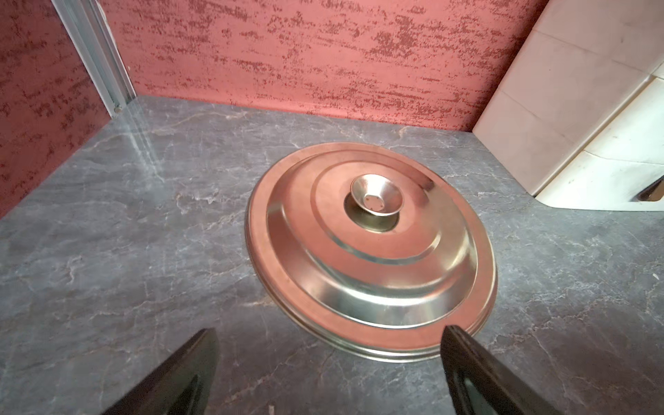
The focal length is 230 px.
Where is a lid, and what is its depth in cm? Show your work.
Location: (370, 245)
Edge pixels: (259, 181), (483, 322)
Span in the image = sqrt((483 - 259)^2 + (322 - 181)^2) = 265 px
True span: about 24.8 cm
Distance = focal length * true span / span in the image = 230 * 24.8 / 265 = 21.5 cm
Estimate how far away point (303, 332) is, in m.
0.173
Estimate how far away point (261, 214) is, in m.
0.230
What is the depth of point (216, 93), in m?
0.402
